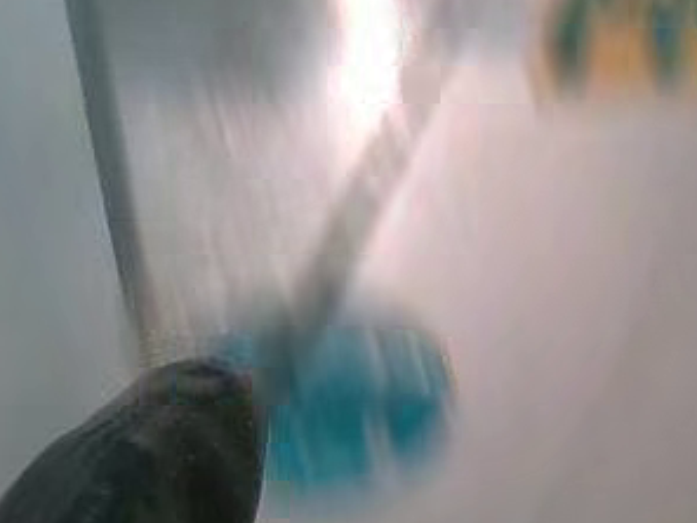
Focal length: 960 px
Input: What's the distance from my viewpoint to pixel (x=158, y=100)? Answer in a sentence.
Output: It's roughly 20.6 centimetres from the lens.
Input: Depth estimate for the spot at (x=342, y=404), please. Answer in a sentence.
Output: It's roughly 23.1 centimetres from the lens.
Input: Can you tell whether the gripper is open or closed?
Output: No, the view is too blurry and too little of the gripper is visible to tell.
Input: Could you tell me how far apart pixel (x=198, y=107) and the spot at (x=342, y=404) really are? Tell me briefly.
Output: 7.6 centimetres or so.
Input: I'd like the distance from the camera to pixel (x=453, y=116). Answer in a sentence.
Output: It's 20.1 centimetres away.
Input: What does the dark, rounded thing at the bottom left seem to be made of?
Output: It looks like dark rubber or plastic, though the blur makes it hard to be sure.
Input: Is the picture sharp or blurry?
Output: Very blurry, with motion blur.
